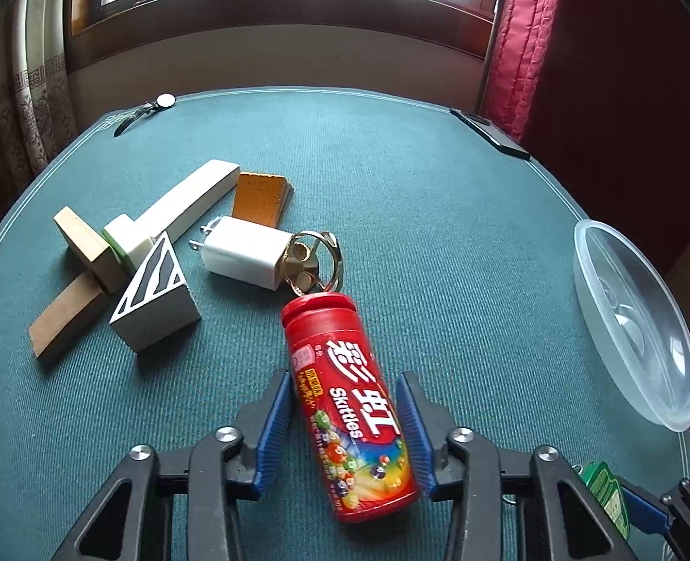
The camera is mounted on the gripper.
> What distance is the watch from the camera at? Give it in mm. If something is missing from the image, reply "null".
324
> Need to know how much deeper the spot at pixel (x=533, y=136) is than the long white block @ (x=187, y=203). Give it in mm. If something is missing from the image, reply "null".
257
